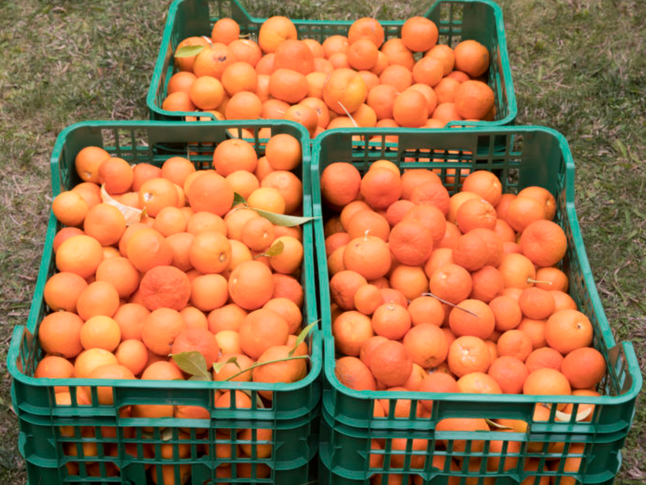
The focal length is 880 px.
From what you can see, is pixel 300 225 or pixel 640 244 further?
pixel 640 244

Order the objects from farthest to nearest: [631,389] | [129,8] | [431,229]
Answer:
[129,8]
[431,229]
[631,389]

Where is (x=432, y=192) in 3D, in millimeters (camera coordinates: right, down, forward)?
(366, -168, 2940)

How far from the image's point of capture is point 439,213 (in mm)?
2813

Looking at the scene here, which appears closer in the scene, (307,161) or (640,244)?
(307,161)

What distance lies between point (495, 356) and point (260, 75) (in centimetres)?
162

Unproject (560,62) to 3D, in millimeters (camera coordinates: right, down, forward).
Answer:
(1300, -983, 4810)

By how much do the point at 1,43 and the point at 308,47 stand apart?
2.09 metres

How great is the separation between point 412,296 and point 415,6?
113 inches

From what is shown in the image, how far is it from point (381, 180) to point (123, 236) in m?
0.86

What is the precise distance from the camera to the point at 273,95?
11.6 feet

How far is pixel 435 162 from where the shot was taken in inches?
127

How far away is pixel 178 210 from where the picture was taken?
9.44ft

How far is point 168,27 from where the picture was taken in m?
3.74

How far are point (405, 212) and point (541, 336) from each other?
59 centimetres

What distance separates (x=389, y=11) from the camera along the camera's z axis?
16.8 ft

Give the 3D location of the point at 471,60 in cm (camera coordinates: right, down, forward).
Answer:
(63, -77, 374)

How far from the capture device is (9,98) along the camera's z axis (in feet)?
14.6

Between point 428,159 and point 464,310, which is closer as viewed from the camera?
point 464,310

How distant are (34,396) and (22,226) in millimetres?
1663

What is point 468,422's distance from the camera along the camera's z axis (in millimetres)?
2321

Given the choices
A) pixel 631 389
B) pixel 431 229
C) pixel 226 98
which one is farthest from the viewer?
pixel 226 98

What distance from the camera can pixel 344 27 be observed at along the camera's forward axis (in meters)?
4.03
